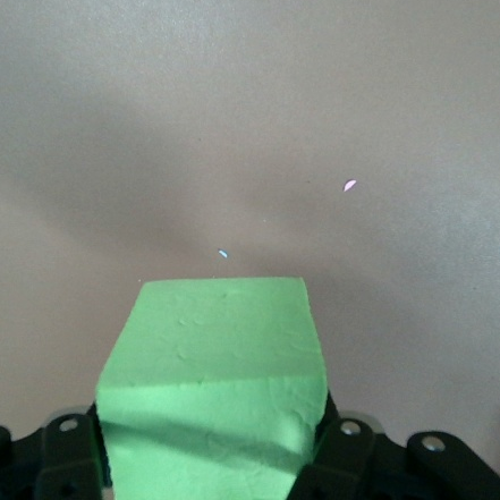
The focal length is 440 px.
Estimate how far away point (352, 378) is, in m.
0.31
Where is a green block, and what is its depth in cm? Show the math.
Location: (213, 389)
Endpoints: (96, 388), (327, 388)
Apparent span = 327 − 96 = 231 px
Physical span ≈ 5.9 cm
Distance from the camera = focal length × physical span / apparent span = 440 × 5.9 / 231 = 11.2 cm
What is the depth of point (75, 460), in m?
0.10
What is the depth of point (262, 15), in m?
0.25
